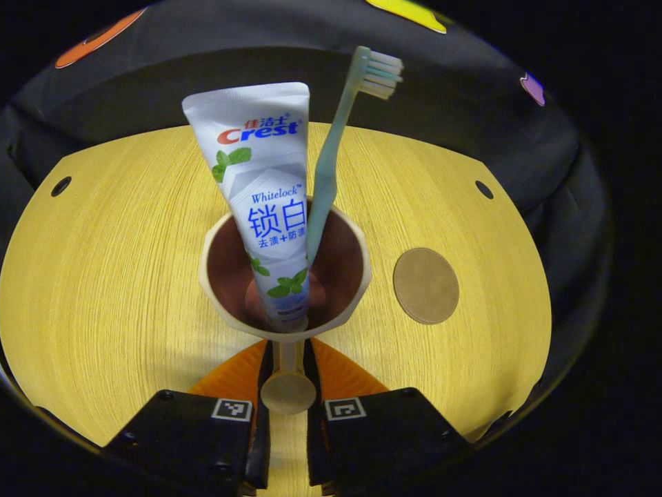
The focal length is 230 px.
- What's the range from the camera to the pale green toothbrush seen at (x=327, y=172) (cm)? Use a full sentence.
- The range from the camera to the pale green toothbrush seen at (x=327, y=172) is 9.2 cm.
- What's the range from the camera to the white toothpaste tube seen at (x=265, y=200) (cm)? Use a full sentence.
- The range from the camera to the white toothpaste tube seen at (x=265, y=200) is 7.4 cm.
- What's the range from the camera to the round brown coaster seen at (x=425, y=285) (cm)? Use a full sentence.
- The range from the camera to the round brown coaster seen at (x=425, y=285) is 21.9 cm.
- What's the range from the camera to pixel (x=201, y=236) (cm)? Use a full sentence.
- The range from the camera to pixel (x=201, y=236) is 18.7 cm.
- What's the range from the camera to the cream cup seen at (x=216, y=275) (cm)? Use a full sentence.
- The range from the camera to the cream cup seen at (x=216, y=275) is 9.8 cm.
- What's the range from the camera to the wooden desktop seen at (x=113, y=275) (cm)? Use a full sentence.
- The range from the camera to the wooden desktop seen at (x=113, y=275) is 13.8 cm.
